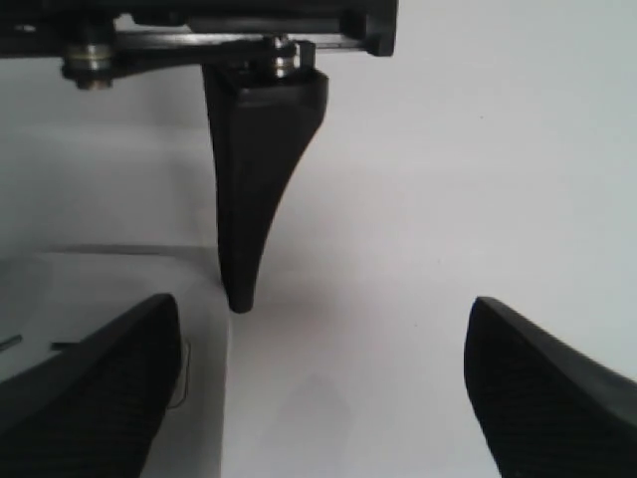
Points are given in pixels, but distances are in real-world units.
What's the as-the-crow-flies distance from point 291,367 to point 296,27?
about 0.102 m
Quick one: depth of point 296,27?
about 0.118 m
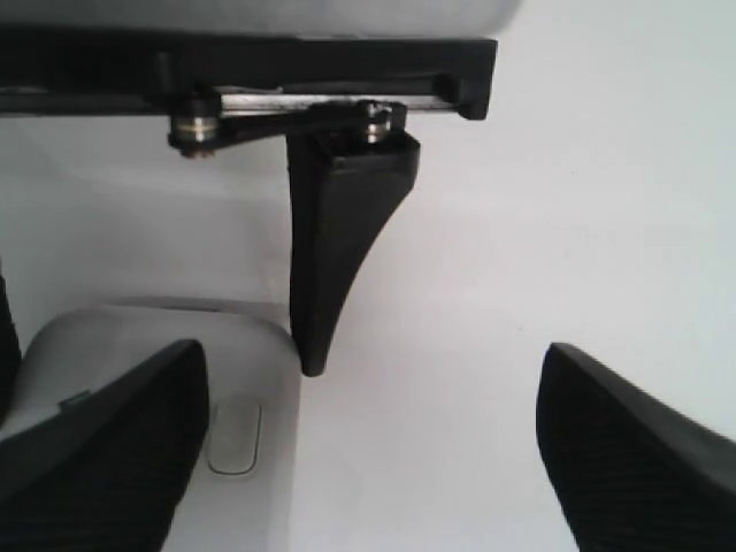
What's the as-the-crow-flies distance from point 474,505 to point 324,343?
about 0.069 m
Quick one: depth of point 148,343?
about 0.150 m
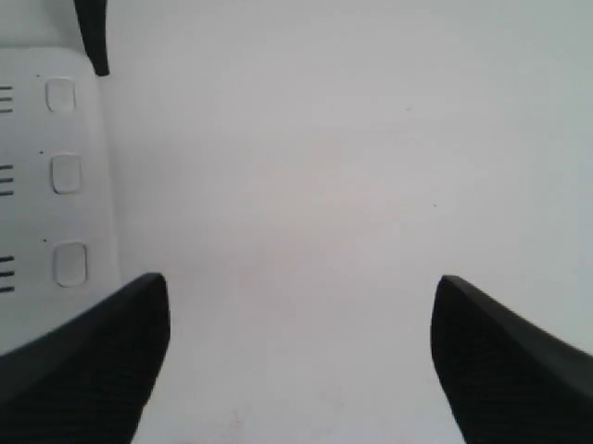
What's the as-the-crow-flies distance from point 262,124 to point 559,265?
about 0.202 m
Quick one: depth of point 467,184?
about 0.291 m
